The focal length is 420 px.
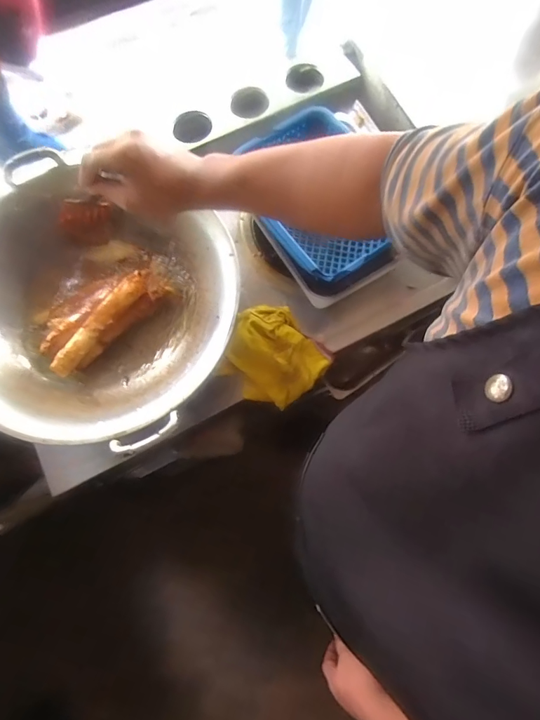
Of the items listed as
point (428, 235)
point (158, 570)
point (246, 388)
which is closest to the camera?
point (428, 235)

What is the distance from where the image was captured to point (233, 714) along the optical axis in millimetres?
1258

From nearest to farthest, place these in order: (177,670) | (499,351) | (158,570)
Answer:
(499,351) < (177,670) < (158,570)

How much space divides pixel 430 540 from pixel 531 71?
0.946 metres

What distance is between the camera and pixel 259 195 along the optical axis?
45.9 cm

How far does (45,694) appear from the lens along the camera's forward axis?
3.840 feet

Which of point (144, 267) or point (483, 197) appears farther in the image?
point (144, 267)

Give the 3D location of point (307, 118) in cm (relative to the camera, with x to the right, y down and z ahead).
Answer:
(6.7, -43.1, 74.9)

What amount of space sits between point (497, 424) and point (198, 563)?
1610 mm

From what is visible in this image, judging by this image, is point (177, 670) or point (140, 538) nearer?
point (177, 670)

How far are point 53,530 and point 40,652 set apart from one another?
372mm

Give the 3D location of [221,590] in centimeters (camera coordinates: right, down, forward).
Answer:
(-17.8, 85.4, 155.1)

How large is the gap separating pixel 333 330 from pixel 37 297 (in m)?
0.523

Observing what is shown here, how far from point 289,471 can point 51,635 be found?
0.885 m

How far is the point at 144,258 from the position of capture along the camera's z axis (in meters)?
0.763

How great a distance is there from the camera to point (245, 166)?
1.466 feet

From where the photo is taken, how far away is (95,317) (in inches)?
27.17

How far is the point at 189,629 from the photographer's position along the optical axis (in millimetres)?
1432

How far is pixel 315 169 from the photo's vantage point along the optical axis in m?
0.436

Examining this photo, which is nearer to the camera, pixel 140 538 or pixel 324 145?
pixel 324 145

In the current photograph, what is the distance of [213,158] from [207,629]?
151.8cm

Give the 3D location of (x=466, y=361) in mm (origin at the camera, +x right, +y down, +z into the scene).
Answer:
(111, 1, 237)

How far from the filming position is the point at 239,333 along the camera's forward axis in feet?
2.375
